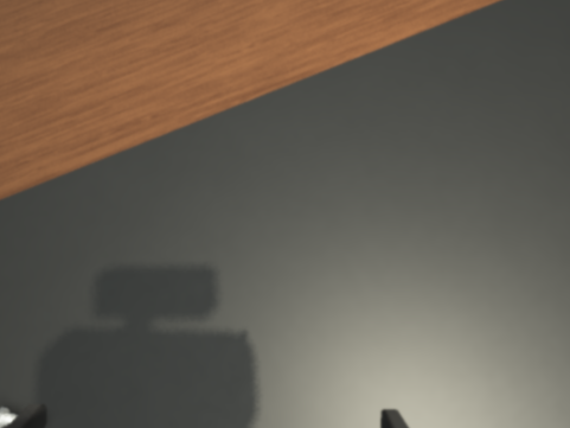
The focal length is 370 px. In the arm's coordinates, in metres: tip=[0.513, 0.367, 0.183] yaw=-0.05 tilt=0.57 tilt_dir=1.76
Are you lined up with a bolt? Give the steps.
Bolt: at (1, 417)
Spot straight below the gripper: (289, 396)
Error right in the image ≈ -0.226 m
Error up in the image ≈ -0.019 m
Image right, in the arm's axes = (cos(yaw), sin(yaw)) = (cos(-0.05), sin(-0.05)) = (0.999, -0.050)
Image up, in the arm's axes = (-sin(yaw), cos(yaw)) = (0.050, 0.999)
Move = error right × image right + error up × image up = -0.226 × (0.999, -0.050) + (-0.019) × (0.050, 0.999) = (-0.227, -0.008) m
Goal = tip + move = (0.513, 0.367) + (-0.227, -0.008) = (0.286, 0.359) m
Distance to move = √((-0.227)² + (-0.008)²) = 0.227 m
Lined up (within 0.02 m)? 0.227 ≥ 0.02, so no
